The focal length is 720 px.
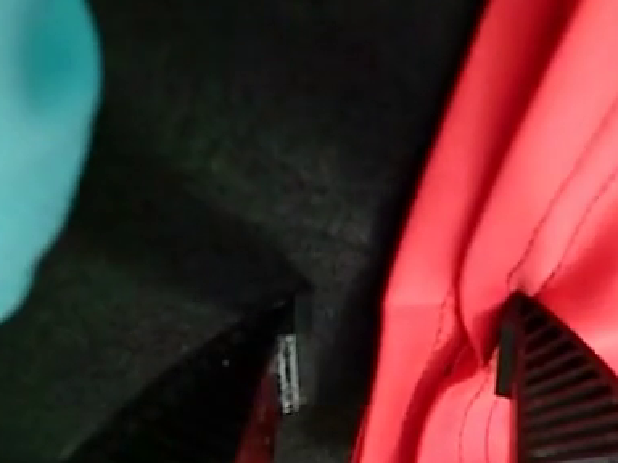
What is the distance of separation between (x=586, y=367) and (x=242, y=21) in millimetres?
76

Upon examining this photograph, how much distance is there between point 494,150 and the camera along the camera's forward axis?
0.121m

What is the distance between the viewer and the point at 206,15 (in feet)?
0.385

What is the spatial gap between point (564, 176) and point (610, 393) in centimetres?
3.9

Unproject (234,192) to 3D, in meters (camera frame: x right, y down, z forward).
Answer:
(-0.013, -0.007, 0.132)

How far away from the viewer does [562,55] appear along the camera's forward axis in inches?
4.37

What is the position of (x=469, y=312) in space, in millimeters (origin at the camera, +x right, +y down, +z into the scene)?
(29, 15, 131)

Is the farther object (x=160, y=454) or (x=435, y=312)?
(x=435, y=312)

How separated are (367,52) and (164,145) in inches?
1.51

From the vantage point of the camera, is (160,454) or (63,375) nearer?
(160,454)

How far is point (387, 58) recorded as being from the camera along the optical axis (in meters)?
0.118

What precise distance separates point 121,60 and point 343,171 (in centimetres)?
4.0

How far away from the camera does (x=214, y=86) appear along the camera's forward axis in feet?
0.403

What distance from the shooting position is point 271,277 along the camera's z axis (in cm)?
14.0

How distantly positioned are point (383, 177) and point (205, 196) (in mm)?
32

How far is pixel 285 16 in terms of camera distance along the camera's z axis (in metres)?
0.116

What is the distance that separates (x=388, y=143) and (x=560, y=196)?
3.2 cm

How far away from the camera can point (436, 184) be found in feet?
0.409

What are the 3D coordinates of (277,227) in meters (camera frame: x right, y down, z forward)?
(-0.006, -0.001, 0.135)

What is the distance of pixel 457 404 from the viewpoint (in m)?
0.142
